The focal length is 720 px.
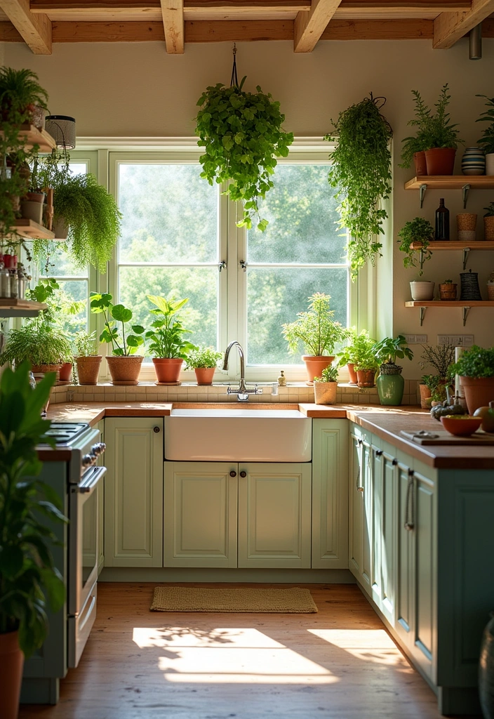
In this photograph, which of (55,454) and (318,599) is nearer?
(55,454)

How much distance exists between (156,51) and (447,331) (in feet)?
7.90

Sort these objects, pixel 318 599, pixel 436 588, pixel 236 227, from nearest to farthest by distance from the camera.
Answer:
pixel 436 588 < pixel 318 599 < pixel 236 227

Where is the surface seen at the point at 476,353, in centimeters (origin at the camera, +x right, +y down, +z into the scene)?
(100, -3, 313)

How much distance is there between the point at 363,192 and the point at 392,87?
707 millimetres

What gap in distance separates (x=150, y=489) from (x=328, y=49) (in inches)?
109

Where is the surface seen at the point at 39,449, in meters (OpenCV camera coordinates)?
(-0.74, 0.32, 2.56)

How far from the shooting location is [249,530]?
3861mm

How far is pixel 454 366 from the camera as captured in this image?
318 centimetres

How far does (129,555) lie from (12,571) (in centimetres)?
188

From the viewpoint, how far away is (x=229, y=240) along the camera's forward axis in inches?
179

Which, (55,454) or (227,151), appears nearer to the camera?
(55,454)

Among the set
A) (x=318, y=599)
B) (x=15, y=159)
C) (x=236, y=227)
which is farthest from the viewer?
(x=236, y=227)

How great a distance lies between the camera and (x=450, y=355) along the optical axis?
4199mm

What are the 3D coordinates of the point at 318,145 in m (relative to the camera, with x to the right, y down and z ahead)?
(0.44, -1.31, 4.43)

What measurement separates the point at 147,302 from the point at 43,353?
851 millimetres

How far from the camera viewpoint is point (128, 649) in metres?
3.05

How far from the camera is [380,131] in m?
4.11

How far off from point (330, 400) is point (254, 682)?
1791 mm

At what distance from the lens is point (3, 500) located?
2.19m

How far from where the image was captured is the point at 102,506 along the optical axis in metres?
3.85

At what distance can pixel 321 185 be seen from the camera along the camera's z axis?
4547mm
